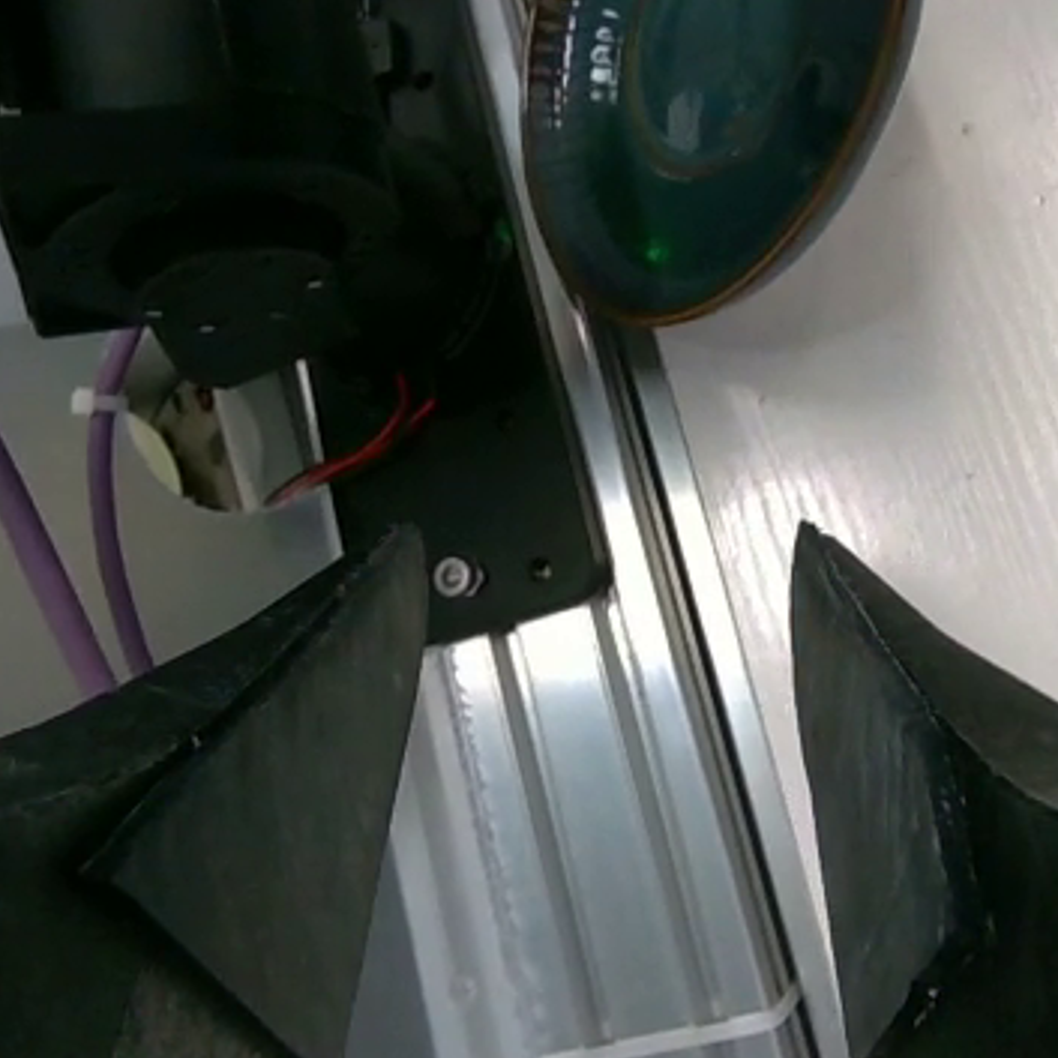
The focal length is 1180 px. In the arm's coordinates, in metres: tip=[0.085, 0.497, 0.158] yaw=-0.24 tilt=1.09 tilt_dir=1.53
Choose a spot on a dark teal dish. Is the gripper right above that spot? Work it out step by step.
Dark teal dish: pixel (717, 64)
Where the gripper would land: (838, 589)
Offset right in the image ≈ -0.015 m
Offset up in the image ≈ 0.115 m
Image right, in the arm's axes = (cos(yaw), sin(yaw)) = (cos(-0.24), sin(-0.24)) = (0.971, -0.238)
Image up, in the arm's axes = (-sin(yaw), cos(yaw)) = (0.238, 0.971)
Move = offset right × image right + offset up × image up = -0.015 × (0.971, -0.238) + 0.115 × (0.238, 0.971) = (0.013, 0.115) m
New position = tip + move = (0.085, 0.497) + (0.013, 0.115) = (0.098, 0.612) m
Distance to move = √(0.013² + 0.115²) = 0.116 m
Lined up (within 0.02 m)? 0.116 ≥ 0.02, so no
